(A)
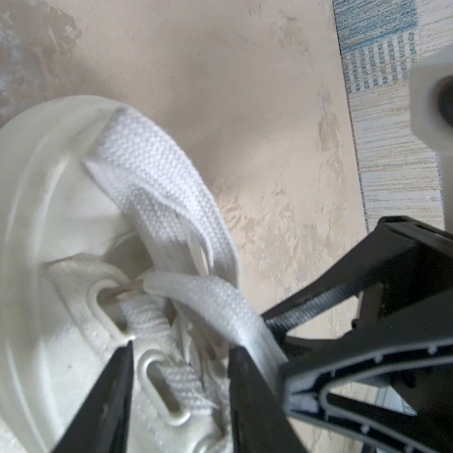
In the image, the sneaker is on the left.
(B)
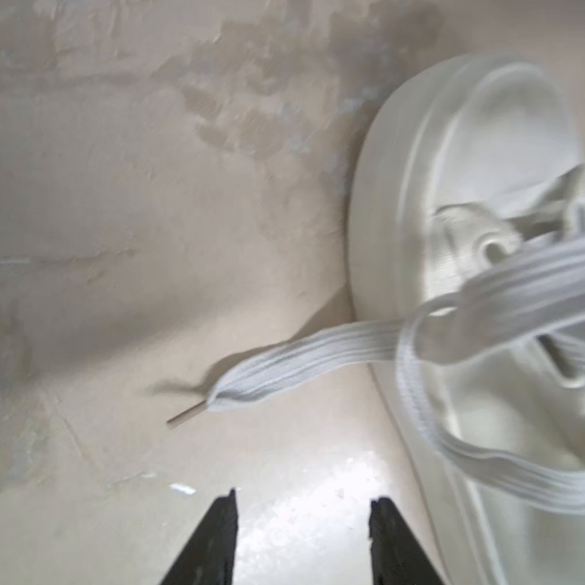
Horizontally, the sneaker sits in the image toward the right.
